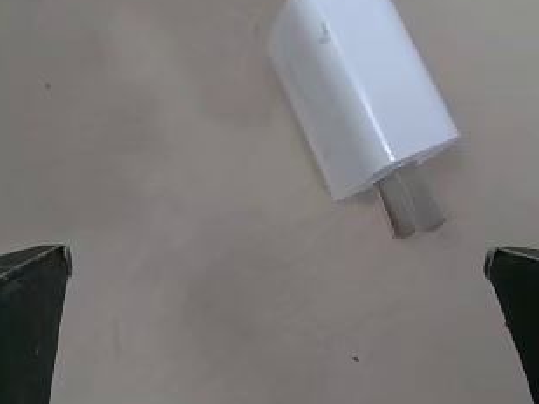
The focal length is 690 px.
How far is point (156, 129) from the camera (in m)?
0.18
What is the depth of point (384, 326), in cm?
17.3
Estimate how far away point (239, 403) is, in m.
0.17
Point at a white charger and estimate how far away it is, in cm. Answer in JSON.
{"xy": [367, 101], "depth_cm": 15.0}
